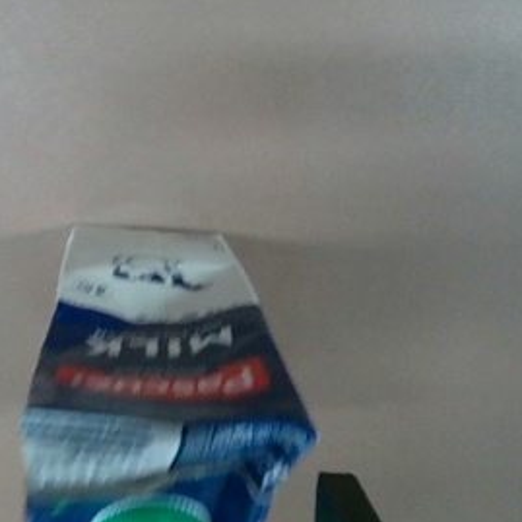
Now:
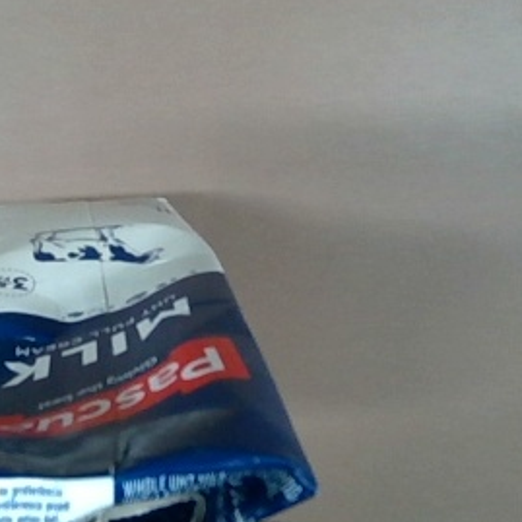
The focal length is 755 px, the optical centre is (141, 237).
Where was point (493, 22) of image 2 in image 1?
out of view
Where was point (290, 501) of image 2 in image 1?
on the gripper
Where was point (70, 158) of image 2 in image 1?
[280, 153]
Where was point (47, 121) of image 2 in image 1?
[259, 115]
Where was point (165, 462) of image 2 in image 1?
on the gripper
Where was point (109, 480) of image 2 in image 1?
moved
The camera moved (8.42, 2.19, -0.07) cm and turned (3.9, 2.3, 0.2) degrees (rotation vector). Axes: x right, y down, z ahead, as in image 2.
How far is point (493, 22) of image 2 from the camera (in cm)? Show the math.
Same point in image 1: out of view, so can't triangulate
Depth ≈ 35.7 cm
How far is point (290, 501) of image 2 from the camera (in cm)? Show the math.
Same point in image 1: it moves with the camera, so can't triangulate
Depth ≈ 10.4 cm
